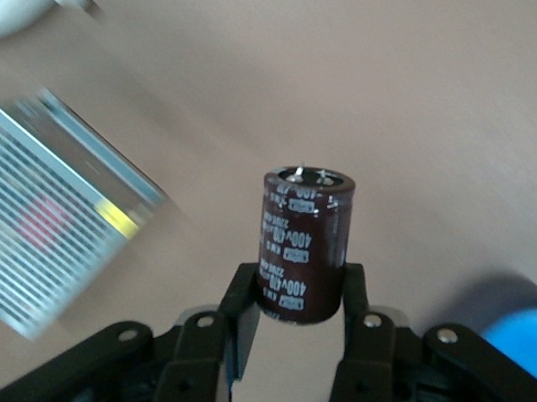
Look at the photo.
Input: Next: overall length of the dark cylindrical electrolytic capacitor.
Output: approx. 5.1 centimeters
Input: how wide the dark cylindrical electrolytic capacitor is?
Output: approx. 2.8 centimeters
Input: What's the camera depth reading for the dark cylindrical electrolytic capacitor?
Output: approx. 13.0 centimeters
